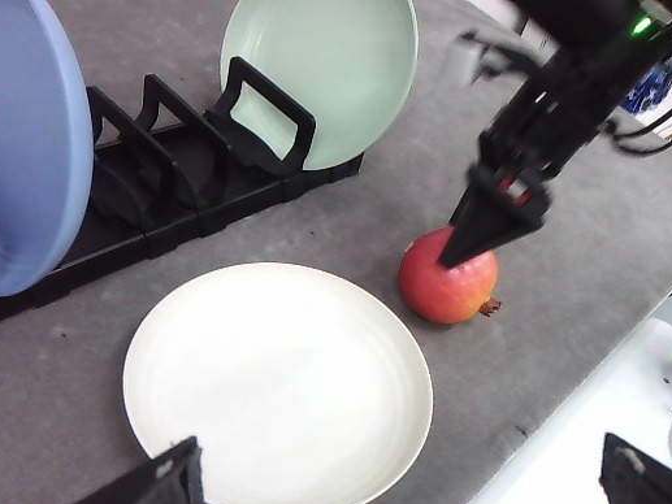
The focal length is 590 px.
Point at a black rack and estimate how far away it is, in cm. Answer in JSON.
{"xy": [170, 185], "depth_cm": 43.6}
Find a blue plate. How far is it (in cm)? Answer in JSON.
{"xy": [31, 150], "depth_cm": 35.6}
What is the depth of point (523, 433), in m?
0.465
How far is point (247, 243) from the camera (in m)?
0.501
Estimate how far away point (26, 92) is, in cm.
34.8
